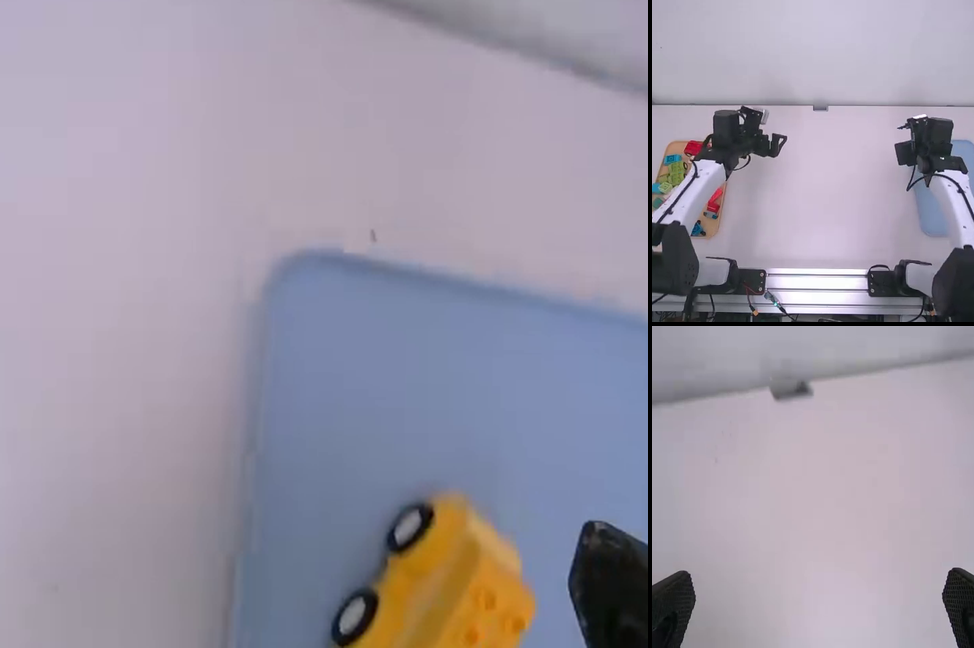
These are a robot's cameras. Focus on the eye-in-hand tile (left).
1. What left/right and up/down correction puts the yellow taxi at (435, 590) dead ahead of the jaws?
right: 7.1 centimetres, down: 14.5 centimetres
2. Robot self-check: advance 30 centimetres in gripper direction; still short of the yellow taxi at (435, 590)? Answer yes or no.
no
